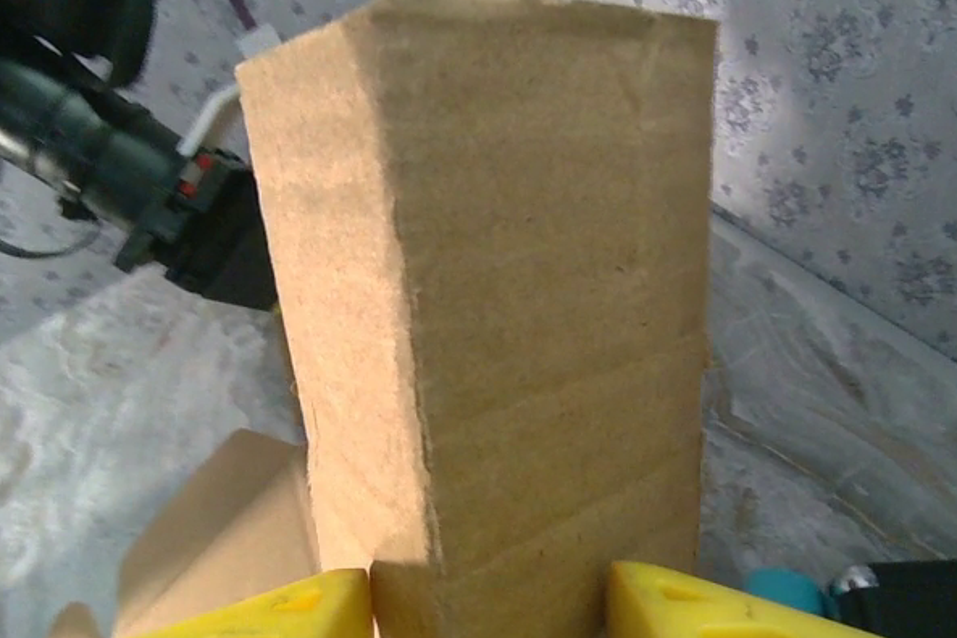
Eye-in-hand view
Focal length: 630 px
### Checking: how far is the box at 530,293 from my camera right now? Answer in a sentence.
It's about 7.8 centimetres away.

### sideways + vertical offset from gripper axis to the box at 530,293
Tell me briefly.
0.5 centimetres to the right and 4.6 centimetres up.

